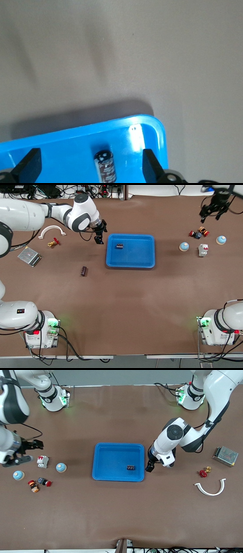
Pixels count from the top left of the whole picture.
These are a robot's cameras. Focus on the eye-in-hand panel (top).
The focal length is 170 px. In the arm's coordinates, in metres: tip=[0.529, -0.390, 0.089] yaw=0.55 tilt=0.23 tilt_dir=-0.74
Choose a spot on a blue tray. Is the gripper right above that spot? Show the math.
Blue tray: at (62, 146)
Where the gripper would land: (91, 123)
Error right in the image ≈ -0.048 m
Error up in the image ≈ -0.054 m
Image right, in the arm's axes = (cos(yaw), sin(yaw)) = (cos(0.55), sin(0.55)) = (0.853, 0.523)
Image up, in the arm's axes = (-sin(yaw), cos(yaw)) = (-0.523, 0.853)
Move = error right × image right + error up × image up = -0.048 × (0.853, 0.523) + (-0.054) × (-0.523, 0.853) = (-0.013, -0.071) m
Goal = tip + move = (0.529, -0.390) + (-0.013, -0.071) = (0.516, -0.461) m
Length of the move = √((-0.013)² + (-0.071)²) = 0.072 m
Lined up (within 0.02 m)? 0.072 ≥ 0.02, so no
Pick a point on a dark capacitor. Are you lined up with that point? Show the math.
Dark capacitor: at (105, 166)
Where the gripper would land: (91, 123)
Error right in the image ≈ 0.018 m
Error up in the image ≈ -0.072 m
Image right, in the arm's axes = (cos(yaw), sin(yaw)) = (cos(0.55), sin(0.55)) = (0.853, 0.523)
Image up, in the arm's axes = (-sin(yaw), cos(yaw)) = (-0.523, 0.853)
Move = error right × image right + error up × image up = 0.018 × (0.853, 0.523) + (-0.072) × (-0.523, 0.853) = (0.053, -0.052) m
Goal = tip + move = (0.529, -0.390) + (0.053, -0.052) = (0.582, -0.442) m
Length of the move = √(0.053² + (-0.052)²) = 0.074 m
Lined up (within 0.02 m)? 0.074 ≥ 0.02, so no
